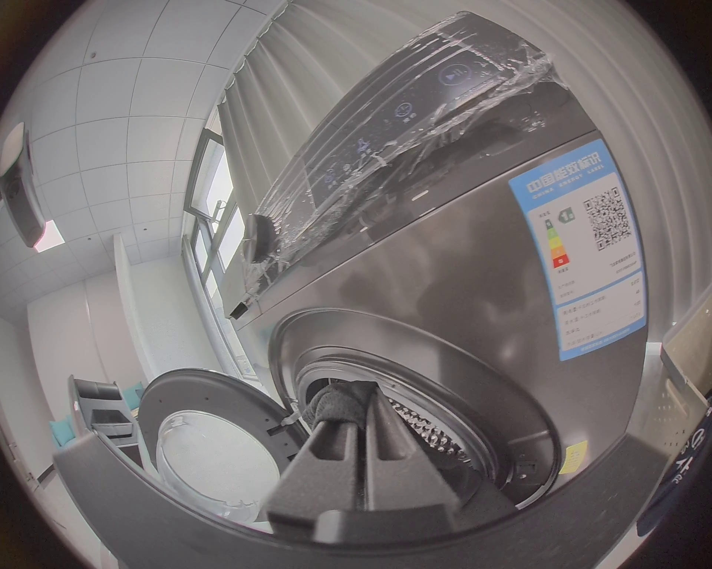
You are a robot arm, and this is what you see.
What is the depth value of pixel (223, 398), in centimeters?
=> 29.5cm.
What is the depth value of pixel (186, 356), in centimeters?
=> 254.3cm.
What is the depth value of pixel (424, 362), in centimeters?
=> 14.6cm.
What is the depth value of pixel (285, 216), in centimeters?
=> 17.9cm.
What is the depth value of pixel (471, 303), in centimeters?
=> 10.8cm.
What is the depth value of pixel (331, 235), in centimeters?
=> 15.4cm.
